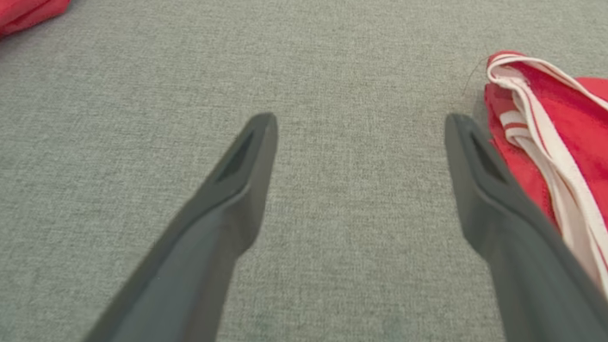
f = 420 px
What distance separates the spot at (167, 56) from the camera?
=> 0.243 metres
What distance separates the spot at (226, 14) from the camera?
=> 0.270 metres
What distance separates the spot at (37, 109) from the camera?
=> 0.219 metres
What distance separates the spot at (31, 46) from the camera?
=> 0.250 metres
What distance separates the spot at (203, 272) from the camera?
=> 0.075 metres
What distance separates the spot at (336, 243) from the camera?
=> 0.178 metres
